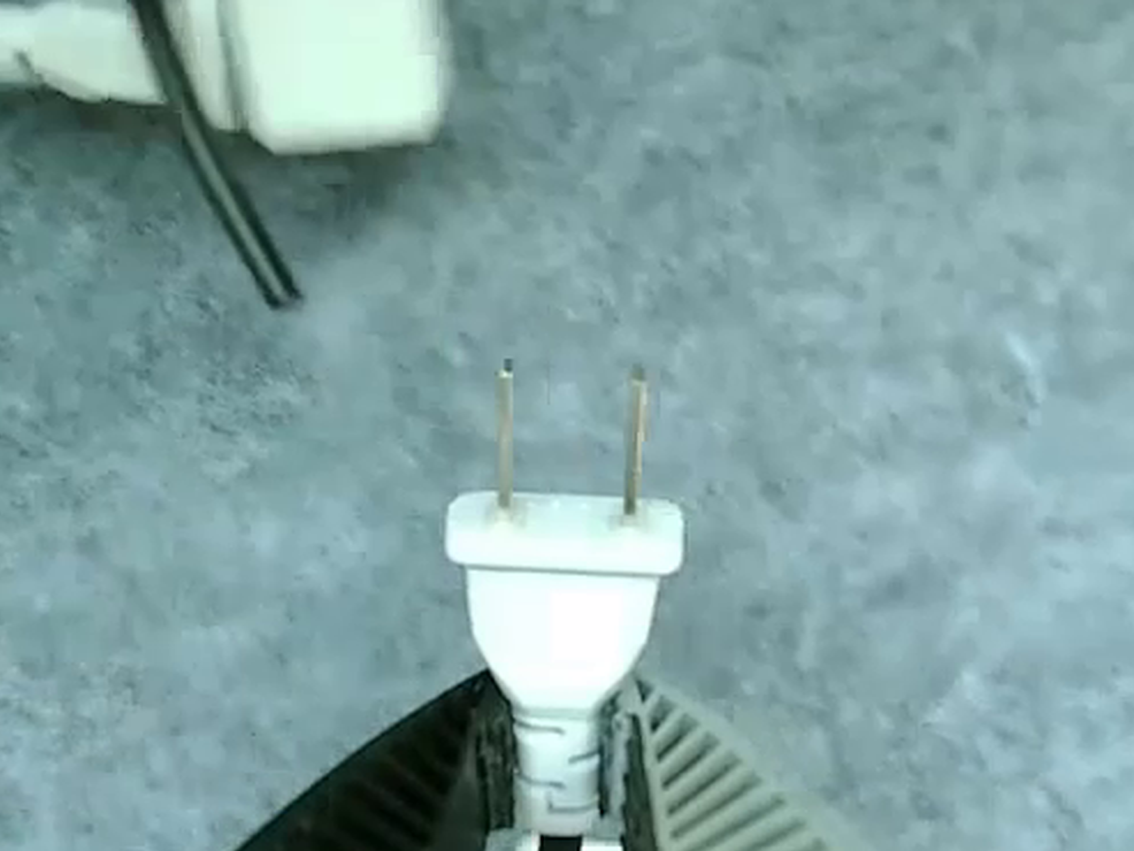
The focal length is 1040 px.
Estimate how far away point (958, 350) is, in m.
0.150
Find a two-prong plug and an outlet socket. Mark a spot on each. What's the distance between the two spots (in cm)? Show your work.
Two-prong plug: pixel (567, 564), depth ≈ 10.9 cm
Outlet socket: pixel (323, 70), depth ≈ 10.8 cm
Gap in the image plane ≈ 5.7 cm
Depth gap = 10.9 − 10.8 = 0.1 cm
Total distance = √(gap in the image plane² + depth gap²) = √(5.7² + 0.1²) = 5.7 cm
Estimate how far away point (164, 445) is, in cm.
15.8
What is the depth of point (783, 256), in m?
0.146
